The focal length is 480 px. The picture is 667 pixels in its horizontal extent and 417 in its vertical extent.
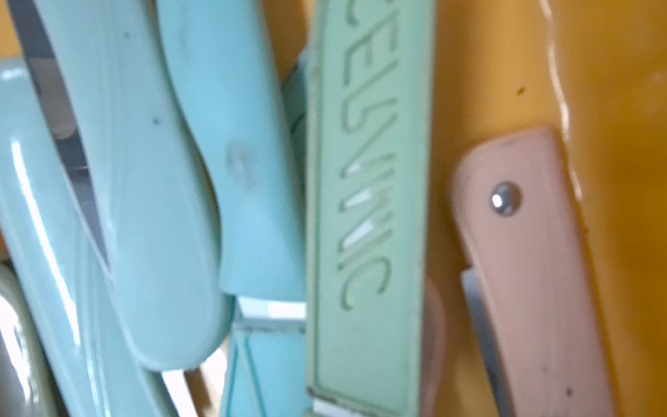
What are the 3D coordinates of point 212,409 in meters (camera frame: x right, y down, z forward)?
(-0.026, 0.041, 0.100)

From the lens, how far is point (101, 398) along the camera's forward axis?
0.302 feet

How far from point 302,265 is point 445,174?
0.035m

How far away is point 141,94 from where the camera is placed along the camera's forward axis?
0.090 metres

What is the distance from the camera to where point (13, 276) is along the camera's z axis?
0.094m

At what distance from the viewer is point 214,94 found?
86 mm

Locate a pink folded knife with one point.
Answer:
(552, 376)

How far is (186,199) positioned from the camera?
0.090m

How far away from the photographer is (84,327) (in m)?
0.090

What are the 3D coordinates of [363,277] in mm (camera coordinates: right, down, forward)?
(4, 10, 69)

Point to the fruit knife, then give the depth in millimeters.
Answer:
(365, 175), 69 millimeters

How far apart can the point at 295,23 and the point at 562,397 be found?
0.085 m

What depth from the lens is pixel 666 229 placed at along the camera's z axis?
3.28 inches

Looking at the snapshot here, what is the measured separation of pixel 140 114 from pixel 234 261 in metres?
0.031

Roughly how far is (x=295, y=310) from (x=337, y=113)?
3.5cm

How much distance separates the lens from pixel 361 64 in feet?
0.226
